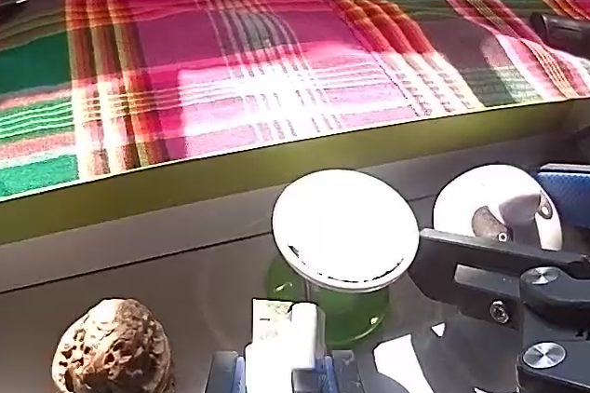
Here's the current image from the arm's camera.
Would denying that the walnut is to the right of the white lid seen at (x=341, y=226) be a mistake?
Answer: No.
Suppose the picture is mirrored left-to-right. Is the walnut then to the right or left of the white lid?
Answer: Right.
